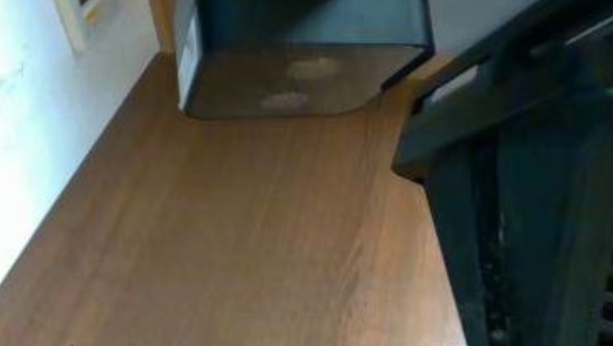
> closer to camera: the point at (x=490, y=69) or the point at (x=135, y=320)?
The point at (x=490, y=69).
> What's the 3D distance the point at (x=517, y=301) to the point at (x=135, y=320)?
568 mm.
> Looking at this photo, what's the depth of the point at (x=517, y=301)?
95 mm.
> The point at (x=567, y=12) and the point at (x=371, y=192): which one is nearer to the camera?
The point at (x=567, y=12).
> What distance is the point at (x=206, y=17) from the camera at?
87 mm.
